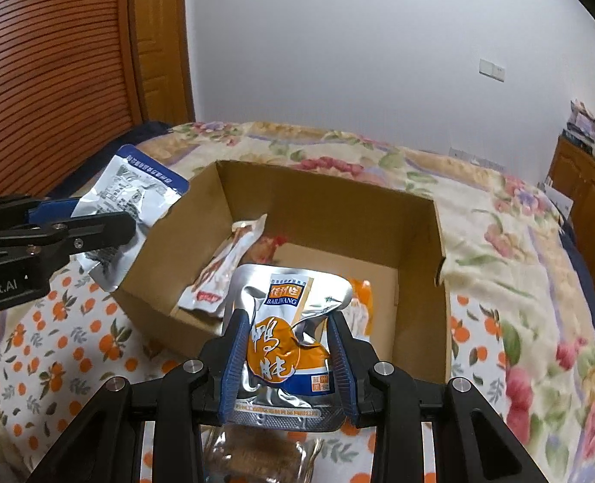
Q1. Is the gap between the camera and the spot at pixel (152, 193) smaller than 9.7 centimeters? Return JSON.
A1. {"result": false}

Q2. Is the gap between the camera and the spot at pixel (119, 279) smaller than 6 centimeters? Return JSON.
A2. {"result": false}

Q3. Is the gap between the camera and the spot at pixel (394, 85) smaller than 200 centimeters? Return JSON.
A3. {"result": true}

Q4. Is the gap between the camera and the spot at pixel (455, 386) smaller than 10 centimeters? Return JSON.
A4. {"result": true}

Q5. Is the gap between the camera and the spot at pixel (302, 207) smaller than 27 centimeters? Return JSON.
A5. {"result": false}

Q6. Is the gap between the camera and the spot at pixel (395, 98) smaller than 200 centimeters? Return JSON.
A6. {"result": true}

